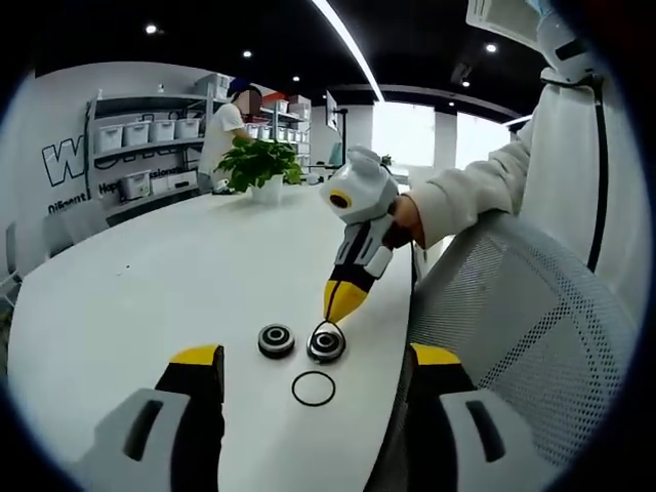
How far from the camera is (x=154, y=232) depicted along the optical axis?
58.6 centimetres

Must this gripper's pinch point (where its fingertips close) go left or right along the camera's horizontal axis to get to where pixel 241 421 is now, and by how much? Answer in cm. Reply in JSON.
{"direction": "left", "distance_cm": 8.0}

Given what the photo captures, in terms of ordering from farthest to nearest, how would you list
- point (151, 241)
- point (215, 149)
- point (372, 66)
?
point (372, 66), point (215, 149), point (151, 241)

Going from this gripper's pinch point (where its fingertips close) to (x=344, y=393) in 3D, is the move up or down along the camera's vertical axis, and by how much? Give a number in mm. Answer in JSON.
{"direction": "down", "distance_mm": 86}

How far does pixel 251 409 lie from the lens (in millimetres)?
159

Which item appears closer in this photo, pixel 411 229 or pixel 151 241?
pixel 411 229

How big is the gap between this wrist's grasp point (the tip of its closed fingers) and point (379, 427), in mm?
120

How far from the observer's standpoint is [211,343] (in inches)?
9.06

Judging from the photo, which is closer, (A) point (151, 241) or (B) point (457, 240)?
(B) point (457, 240)

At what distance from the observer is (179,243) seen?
1.651 feet

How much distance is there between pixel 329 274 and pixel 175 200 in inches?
98.83

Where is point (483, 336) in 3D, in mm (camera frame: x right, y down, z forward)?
(161, 87, 161)

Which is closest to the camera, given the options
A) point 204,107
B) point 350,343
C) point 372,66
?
point 350,343

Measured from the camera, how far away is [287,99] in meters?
3.718

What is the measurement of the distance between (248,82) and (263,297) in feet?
13.779

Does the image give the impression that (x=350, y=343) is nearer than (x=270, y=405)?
No

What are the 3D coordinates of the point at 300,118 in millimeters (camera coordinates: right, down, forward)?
(-454, -2682, 3829)

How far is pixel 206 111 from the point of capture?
190.6 cm

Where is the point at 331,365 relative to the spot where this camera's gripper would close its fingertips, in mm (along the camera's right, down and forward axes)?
(6, 70, 102)

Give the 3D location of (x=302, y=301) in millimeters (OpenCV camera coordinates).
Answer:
(-31, 78, 322)

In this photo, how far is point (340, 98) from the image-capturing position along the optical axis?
15.613 feet

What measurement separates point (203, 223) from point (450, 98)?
19.400ft

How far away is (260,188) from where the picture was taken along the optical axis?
840mm

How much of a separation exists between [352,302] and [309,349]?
0.072 metres

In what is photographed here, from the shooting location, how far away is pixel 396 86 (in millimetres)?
3675

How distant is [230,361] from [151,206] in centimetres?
243.7

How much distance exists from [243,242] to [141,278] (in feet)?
0.882
